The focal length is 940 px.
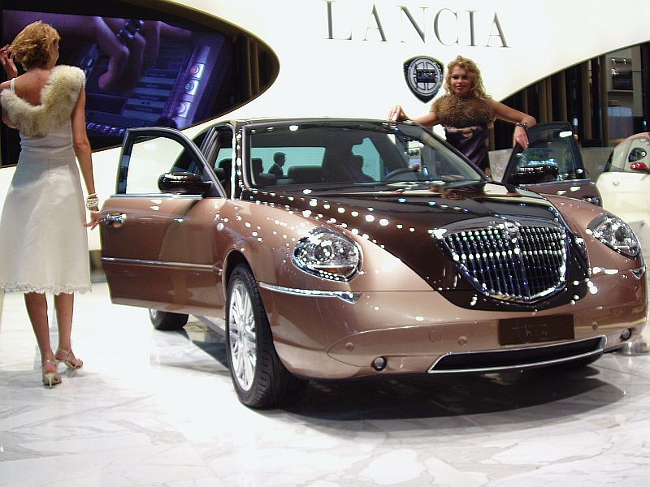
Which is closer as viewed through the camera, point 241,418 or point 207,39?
point 241,418

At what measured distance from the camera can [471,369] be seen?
348cm

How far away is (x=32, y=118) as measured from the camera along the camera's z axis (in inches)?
179

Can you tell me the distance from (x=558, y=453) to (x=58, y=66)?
3067 millimetres

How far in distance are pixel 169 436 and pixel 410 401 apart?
1.04 m

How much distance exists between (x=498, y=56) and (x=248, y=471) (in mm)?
8594

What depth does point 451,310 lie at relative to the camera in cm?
338

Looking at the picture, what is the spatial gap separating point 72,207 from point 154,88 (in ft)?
16.2

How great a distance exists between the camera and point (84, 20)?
29.9 ft

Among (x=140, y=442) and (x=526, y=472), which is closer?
(x=526, y=472)

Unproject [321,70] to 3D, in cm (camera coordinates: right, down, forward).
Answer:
(-4, -185, 996)

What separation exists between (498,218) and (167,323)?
3070 millimetres

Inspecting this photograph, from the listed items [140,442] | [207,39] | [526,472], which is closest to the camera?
[526,472]

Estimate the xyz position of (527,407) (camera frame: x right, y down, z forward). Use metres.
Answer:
(0.82, 0.67, 3.80)

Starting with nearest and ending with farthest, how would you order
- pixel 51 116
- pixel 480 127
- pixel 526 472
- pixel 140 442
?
1. pixel 526 472
2. pixel 140 442
3. pixel 51 116
4. pixel 480 127

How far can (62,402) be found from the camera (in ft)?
13.8

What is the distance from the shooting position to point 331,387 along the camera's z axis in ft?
14.0

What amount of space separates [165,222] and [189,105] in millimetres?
5072

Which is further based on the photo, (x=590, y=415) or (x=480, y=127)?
(x=480, y=127)

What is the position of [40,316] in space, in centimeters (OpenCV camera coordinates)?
(-144, 37, 473)

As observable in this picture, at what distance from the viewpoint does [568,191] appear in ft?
18.1

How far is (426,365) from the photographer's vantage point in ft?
11.2

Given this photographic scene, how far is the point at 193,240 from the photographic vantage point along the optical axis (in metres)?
4.45
